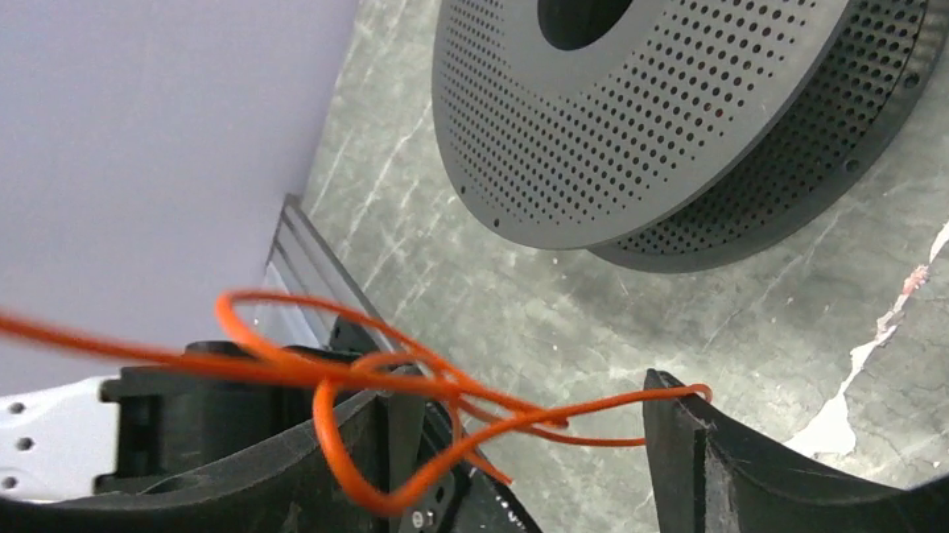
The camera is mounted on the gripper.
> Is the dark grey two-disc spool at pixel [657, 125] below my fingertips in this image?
Nope.
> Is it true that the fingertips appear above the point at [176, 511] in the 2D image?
Yep.
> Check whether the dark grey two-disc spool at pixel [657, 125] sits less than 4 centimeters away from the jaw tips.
Nope.
